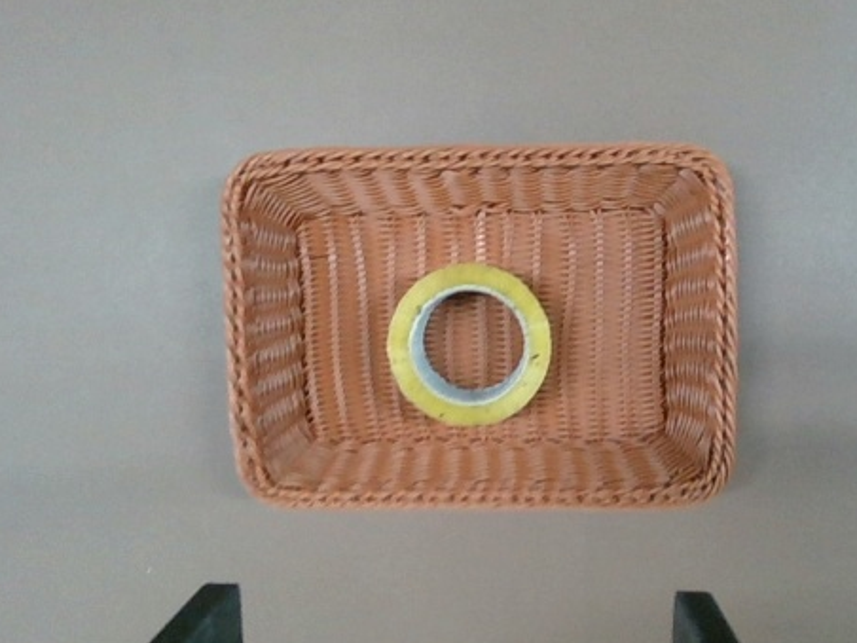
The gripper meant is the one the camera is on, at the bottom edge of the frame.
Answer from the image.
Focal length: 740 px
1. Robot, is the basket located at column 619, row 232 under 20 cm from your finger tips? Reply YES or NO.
NO
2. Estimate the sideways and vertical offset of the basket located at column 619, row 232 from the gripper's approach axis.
right 9.4 cm, then up 11.8 cm
